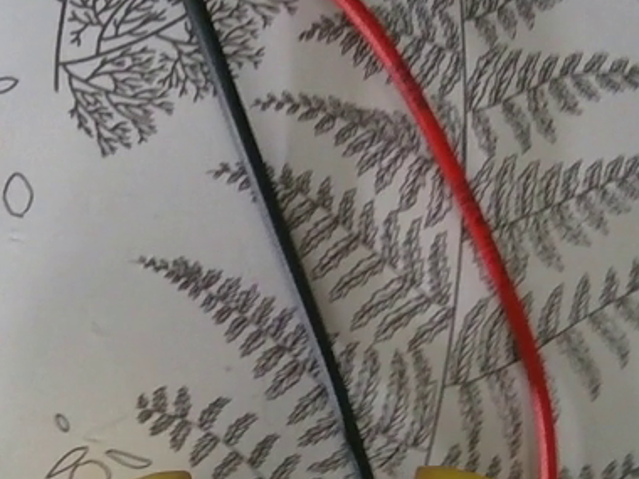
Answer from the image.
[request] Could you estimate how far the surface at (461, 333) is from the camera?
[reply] 11.2 cm
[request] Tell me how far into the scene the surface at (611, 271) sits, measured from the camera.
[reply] 11.6 cm
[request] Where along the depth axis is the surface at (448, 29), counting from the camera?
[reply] 10.8 cm
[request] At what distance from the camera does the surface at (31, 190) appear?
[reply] 9.8 cm
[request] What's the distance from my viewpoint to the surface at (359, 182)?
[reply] 10.7 cm
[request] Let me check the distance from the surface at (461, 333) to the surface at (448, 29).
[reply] 5.0 cm
